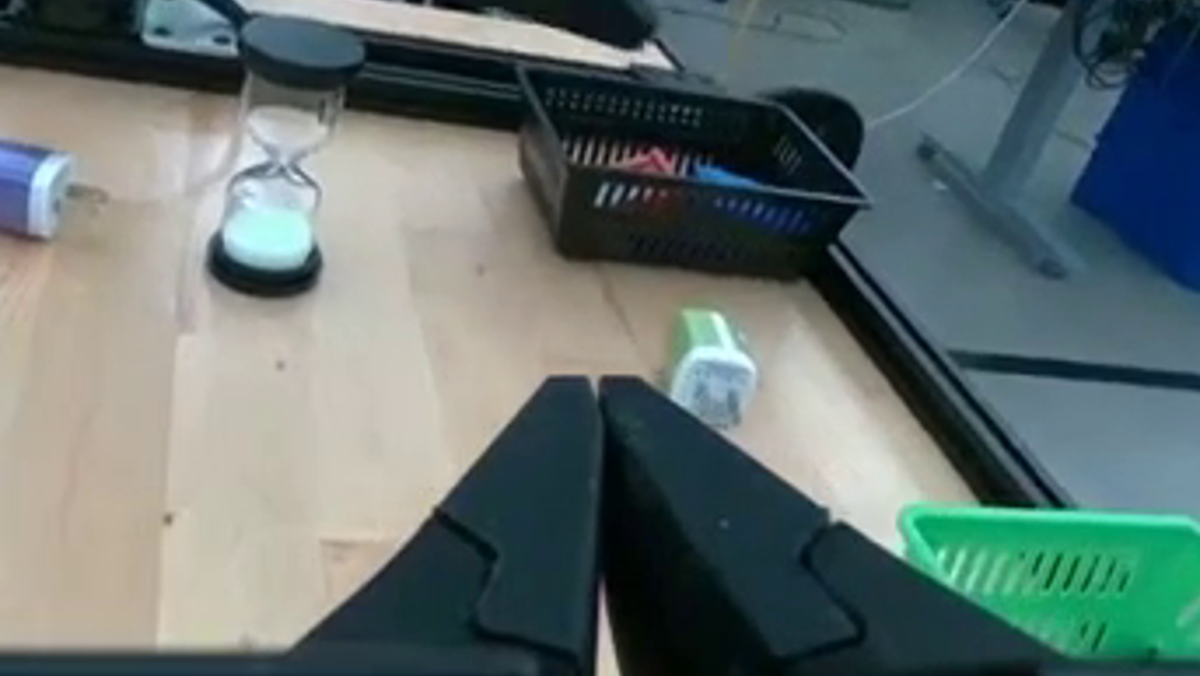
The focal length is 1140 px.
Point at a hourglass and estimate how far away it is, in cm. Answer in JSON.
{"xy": [302, 57], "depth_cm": 40.4}
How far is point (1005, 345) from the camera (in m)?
2.378
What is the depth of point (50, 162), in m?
0.430
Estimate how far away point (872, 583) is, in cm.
6.5
